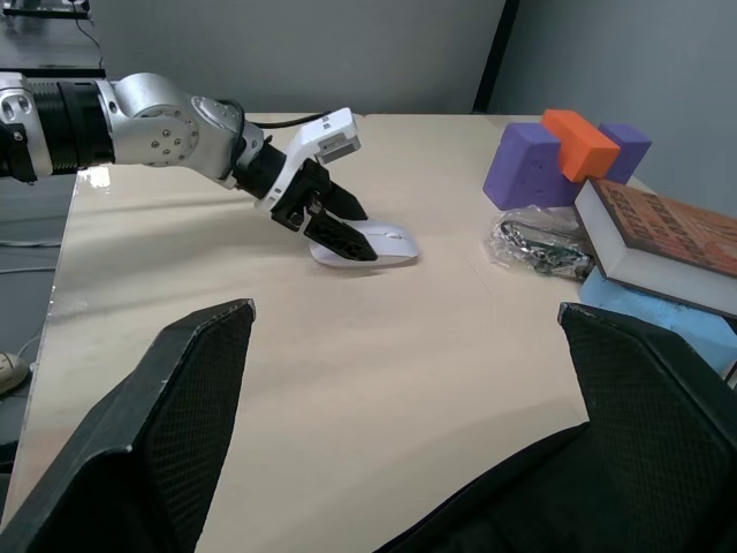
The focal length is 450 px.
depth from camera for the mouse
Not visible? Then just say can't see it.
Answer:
455 mm
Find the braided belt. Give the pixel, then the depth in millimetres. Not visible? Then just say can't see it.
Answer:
can't see it
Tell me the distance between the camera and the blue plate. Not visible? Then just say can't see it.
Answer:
can't see it
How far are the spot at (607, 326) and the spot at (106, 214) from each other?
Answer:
452 mm
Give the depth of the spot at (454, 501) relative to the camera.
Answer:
251 mm
